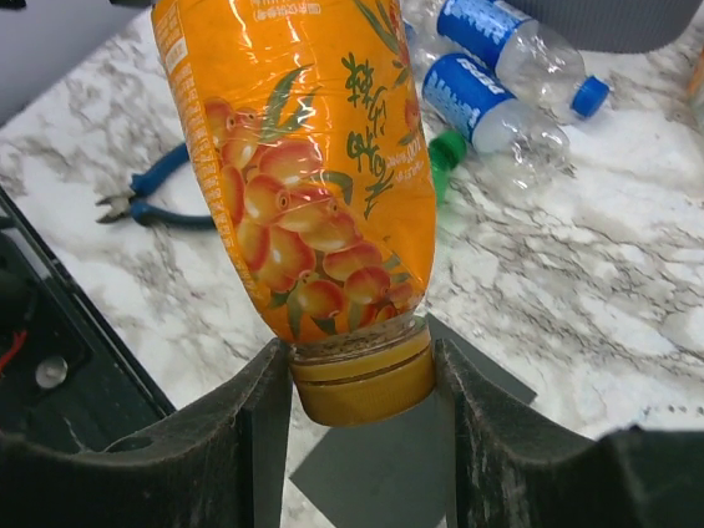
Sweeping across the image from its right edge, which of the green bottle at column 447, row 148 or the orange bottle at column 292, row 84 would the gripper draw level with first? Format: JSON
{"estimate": "the green bottle"}
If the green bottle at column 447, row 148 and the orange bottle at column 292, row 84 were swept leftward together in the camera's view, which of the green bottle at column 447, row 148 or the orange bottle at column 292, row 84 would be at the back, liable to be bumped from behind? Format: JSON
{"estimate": "the green bottle"}
